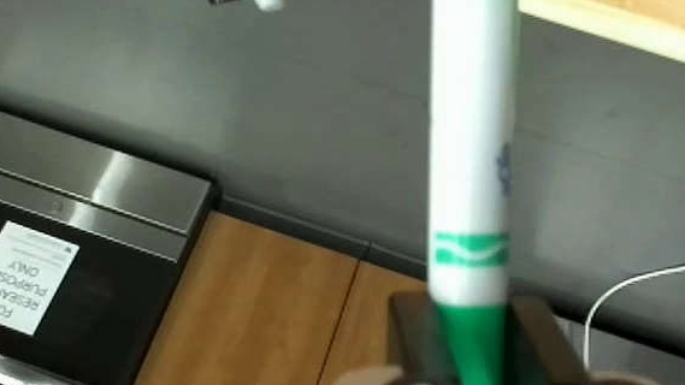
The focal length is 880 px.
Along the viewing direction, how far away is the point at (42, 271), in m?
About 2.286 m.
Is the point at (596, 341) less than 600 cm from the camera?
Yes.
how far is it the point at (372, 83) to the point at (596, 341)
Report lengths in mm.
About 1081 mm.
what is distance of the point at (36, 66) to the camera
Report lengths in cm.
About 230.8 cm.
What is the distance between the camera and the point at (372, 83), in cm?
About 198.2 cm.
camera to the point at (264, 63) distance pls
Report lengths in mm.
About 2035 mm.
